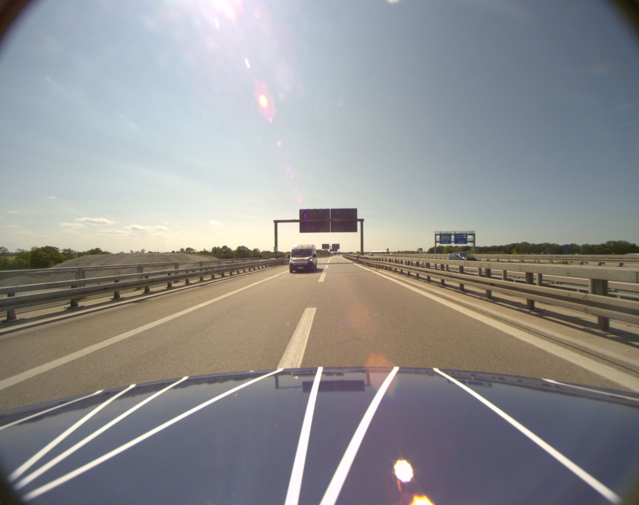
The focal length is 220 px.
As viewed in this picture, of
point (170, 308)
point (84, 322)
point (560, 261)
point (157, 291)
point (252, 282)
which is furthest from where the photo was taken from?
point (560, 261)

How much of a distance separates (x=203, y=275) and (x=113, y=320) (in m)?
7.03

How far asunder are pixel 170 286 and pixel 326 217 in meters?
30.3

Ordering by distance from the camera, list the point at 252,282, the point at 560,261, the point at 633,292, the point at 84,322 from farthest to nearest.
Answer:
the point at 560,261 > the point at 252,282 > the point at 84,322 > the point at 633,292

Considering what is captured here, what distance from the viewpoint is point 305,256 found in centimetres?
1880

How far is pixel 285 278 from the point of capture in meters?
15.5

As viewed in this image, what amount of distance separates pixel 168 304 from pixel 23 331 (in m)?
3.15

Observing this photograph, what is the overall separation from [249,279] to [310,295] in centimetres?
820

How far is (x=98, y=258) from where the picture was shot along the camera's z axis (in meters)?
76.1

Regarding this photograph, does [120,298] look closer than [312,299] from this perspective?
No

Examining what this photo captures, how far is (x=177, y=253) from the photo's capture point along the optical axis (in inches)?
3099

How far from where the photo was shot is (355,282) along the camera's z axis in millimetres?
12404

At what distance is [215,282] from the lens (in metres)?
13.6

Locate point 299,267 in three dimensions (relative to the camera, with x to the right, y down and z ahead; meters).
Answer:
(-1.71, 1.05, 18.13)

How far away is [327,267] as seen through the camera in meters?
25.8

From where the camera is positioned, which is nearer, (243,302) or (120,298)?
(243,302)

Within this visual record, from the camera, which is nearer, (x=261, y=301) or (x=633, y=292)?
(x=633, y=292)

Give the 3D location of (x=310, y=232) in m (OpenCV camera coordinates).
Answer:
(-1.77, -3.97, 38.98)

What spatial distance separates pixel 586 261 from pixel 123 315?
104ft

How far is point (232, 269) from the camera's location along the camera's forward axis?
1677 centimetres

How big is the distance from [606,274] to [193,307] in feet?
79.9

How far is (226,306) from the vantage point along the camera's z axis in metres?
7.48

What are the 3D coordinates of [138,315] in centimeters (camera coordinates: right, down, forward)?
(-539, 179, 663)
